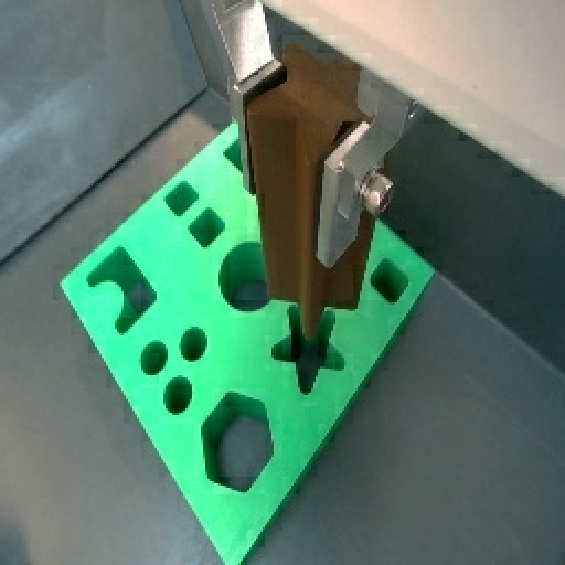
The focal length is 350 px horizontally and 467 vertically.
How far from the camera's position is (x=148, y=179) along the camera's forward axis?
0.410m

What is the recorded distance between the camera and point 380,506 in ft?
0.881

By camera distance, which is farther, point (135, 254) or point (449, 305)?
point (449, 305)

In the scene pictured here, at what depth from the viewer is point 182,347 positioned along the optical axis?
0.912 ft

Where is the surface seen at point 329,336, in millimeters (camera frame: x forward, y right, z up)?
(299, 47, -35)

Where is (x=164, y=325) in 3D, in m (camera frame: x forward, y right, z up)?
(0.280, -0.091, -0.027)

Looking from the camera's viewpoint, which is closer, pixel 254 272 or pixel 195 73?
pixel 254 272

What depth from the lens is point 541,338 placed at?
0.302 metres

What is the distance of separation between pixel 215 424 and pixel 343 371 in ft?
0.343

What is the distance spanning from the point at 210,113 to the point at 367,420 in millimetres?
341

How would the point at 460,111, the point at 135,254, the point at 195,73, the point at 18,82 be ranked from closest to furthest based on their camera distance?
the point at 460,111
the point at 135,254
the point at 18,82
the point at 195,73

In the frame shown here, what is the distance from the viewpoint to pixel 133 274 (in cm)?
33.8

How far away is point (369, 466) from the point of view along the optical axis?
11.01 inches

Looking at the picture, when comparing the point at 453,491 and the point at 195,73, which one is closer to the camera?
the point at 453,491

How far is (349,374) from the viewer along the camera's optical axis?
259mm

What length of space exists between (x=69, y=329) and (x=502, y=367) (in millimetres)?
409

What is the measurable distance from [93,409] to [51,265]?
140 mm

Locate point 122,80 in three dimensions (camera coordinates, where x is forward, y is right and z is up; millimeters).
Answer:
(417, -188, 185)

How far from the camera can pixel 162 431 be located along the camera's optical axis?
0.811ft

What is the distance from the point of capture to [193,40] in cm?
45.2

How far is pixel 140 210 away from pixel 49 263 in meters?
0.127

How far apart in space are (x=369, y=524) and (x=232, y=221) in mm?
221

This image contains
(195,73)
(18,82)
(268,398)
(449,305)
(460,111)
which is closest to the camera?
(460,111)
